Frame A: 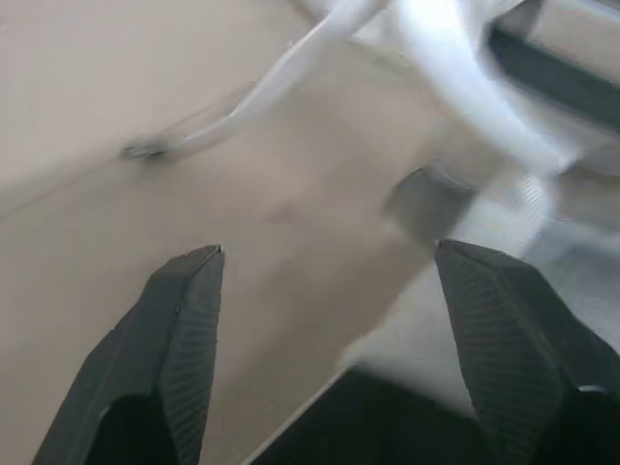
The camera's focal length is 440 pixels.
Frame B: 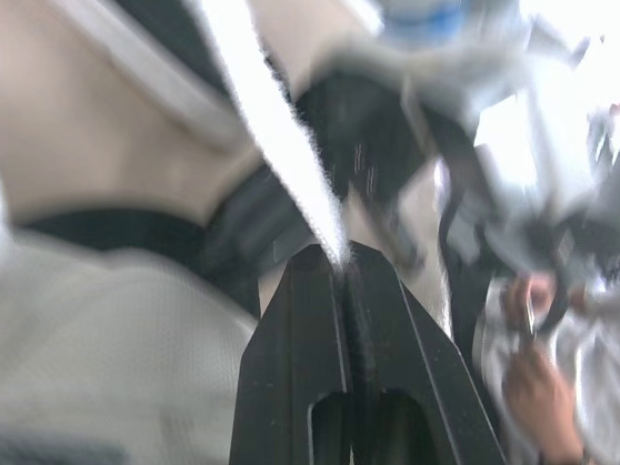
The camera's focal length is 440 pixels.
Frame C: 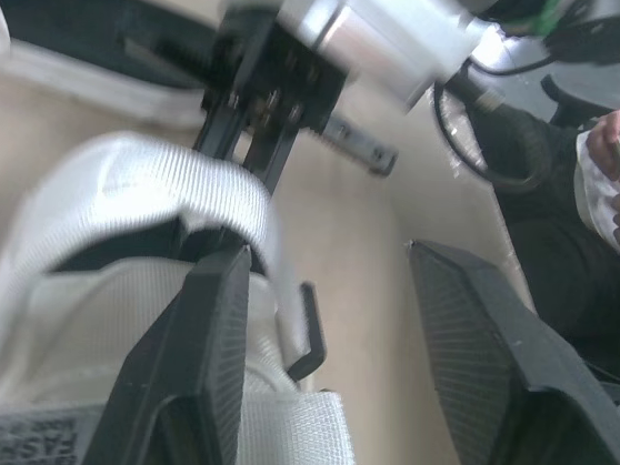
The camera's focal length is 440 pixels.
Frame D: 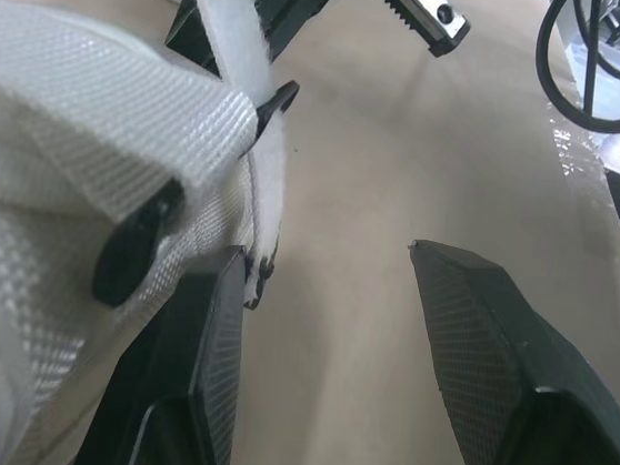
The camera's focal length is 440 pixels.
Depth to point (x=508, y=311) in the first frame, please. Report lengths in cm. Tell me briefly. Roughly 7.0 cm from the viewpoint.
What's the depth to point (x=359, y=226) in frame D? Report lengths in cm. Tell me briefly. Close to 15.7 cm.
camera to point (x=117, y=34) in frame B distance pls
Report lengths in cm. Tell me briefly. Estimated at 19.7 cm.
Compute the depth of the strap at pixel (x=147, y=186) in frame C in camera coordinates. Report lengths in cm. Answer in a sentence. The camera is 10.6 cm from the strap at pixel (x=147, y=186) in frame C.
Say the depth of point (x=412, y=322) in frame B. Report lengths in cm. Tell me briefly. 6.7 cm from the camera.
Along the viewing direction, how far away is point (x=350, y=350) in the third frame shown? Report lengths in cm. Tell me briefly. Maybe 20.1 cm.
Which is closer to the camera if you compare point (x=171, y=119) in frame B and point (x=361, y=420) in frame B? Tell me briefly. Point (x=361, y=420) in frame B, it seems.
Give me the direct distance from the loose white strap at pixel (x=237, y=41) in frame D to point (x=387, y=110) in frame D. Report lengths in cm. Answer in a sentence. That's roughly 15.1 cm.
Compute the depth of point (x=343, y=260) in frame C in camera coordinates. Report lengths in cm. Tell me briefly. 23.4 cm from the camera.
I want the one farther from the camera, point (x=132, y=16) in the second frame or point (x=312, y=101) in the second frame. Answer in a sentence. Point (x=132, y=16) in the second frame lies farther out.
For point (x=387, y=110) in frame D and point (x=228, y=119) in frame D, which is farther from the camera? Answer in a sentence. Point (x=387, y=110) in frame D, it's more distant.
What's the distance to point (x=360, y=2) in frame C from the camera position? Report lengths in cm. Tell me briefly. Around 11.0 cm.
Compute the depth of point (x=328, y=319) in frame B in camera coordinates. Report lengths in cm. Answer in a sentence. Point (x=328, y=319) in frame B sits about 6.6 cm away.
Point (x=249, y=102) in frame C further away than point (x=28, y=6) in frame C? nope
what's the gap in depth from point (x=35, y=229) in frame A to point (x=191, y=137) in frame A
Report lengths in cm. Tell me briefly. Around 5.2 cm, I think.
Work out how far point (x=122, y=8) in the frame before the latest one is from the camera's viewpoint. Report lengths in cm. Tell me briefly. About 24.1 cm from the camera.
